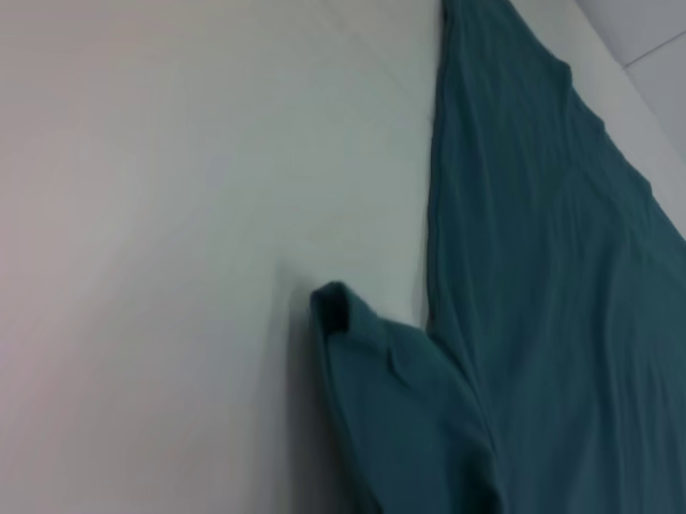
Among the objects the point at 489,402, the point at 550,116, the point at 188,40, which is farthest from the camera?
the point at 550,116

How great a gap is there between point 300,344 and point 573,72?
60.2cm

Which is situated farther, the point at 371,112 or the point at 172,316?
the point at 371,112

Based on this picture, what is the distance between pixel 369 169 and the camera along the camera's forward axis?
0.973 feet

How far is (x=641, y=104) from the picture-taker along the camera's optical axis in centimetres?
96.1

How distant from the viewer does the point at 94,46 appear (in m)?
0.200

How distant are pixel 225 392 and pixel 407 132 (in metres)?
0.201

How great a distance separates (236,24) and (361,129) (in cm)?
7.5

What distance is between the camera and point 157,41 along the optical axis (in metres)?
0.223

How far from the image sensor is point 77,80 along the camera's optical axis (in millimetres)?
190

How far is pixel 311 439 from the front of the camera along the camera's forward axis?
204mm

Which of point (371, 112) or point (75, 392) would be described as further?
point (371, 112)

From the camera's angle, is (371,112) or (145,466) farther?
(371,112)

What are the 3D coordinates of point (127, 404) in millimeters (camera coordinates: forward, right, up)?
(162, -52, -35)

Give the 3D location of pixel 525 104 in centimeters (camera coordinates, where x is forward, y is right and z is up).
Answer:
(51.9, 14.9, 12.5)

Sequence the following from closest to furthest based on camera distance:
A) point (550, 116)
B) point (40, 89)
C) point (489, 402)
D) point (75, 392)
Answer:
point (75, 392) < point (40, 89) < point (489, 402) < point (550, 116)

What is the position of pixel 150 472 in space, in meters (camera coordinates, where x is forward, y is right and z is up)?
(0.160, -0.045, -0.051)

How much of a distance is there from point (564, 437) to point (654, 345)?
23.6cm

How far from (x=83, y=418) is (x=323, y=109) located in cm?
17.8

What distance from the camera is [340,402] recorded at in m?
0.217

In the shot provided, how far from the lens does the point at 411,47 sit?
390mm

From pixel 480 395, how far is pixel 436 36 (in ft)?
0.831

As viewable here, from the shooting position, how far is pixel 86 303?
0.540 feet
